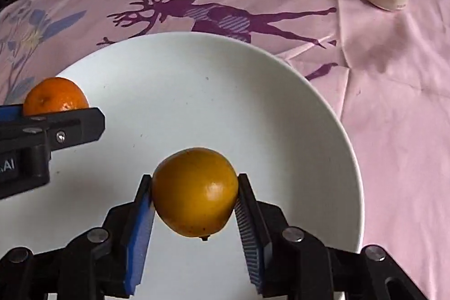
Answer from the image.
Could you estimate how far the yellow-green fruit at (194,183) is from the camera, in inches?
3.8
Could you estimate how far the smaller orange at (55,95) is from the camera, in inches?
5.4
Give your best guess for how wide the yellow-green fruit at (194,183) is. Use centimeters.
3.2
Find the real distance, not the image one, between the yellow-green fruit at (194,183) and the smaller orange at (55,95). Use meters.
0.092
